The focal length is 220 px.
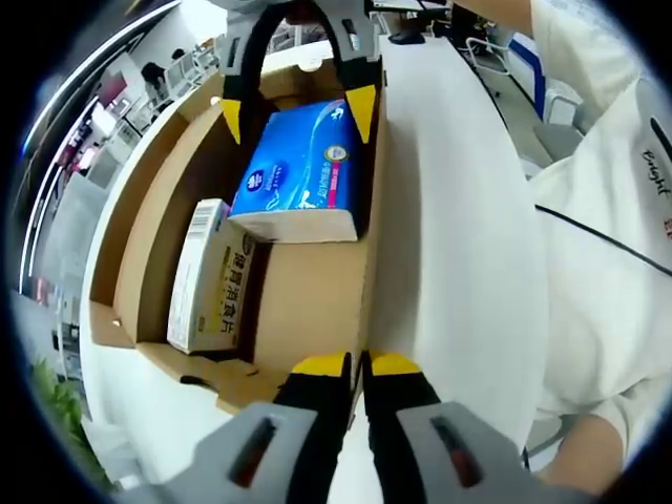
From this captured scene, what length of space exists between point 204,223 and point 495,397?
0.893 ft

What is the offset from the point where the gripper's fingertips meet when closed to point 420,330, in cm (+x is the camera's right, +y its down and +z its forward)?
(5.6, 0.8, 3.5)

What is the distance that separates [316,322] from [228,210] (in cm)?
11.4

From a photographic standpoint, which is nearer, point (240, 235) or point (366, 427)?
point (366, 427)

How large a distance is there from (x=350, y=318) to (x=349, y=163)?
115mm

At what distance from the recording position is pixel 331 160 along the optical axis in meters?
0.15

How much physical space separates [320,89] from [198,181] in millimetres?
162

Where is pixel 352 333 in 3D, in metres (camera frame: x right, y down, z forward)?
(0.001, 0.060, 0.162)

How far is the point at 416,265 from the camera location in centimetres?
17.7

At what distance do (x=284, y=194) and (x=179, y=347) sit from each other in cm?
13.5

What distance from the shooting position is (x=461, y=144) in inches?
8.35

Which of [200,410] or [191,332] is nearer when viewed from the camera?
[191,332]

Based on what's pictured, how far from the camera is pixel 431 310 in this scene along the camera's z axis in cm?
16.3

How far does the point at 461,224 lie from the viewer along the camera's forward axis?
182mm

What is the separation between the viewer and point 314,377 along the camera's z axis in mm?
77

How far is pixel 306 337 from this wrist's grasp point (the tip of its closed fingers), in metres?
0.06

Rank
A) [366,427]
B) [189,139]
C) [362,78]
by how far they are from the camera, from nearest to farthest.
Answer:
[362,78], [366,427], [189,139]

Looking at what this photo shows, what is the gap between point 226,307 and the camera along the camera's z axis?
159 mm

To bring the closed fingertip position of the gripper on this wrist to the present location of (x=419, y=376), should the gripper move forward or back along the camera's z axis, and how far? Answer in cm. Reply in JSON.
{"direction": "back", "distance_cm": 5.0}

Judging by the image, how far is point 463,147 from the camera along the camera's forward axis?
0.689 feet

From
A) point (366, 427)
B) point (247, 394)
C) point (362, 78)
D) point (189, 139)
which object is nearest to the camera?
point (247, 394)

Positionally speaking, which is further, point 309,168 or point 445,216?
point 445,216

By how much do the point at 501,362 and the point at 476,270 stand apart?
0.275ft

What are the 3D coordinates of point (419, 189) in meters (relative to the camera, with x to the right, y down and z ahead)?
(0.066, -0.063, 0.199)

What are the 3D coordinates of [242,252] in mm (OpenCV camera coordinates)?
(-97, -2, 182)

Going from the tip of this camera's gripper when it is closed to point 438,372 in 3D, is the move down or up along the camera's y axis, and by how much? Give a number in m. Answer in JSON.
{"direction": "down", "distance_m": 0.040}

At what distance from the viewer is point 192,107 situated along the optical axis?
8.17 inches
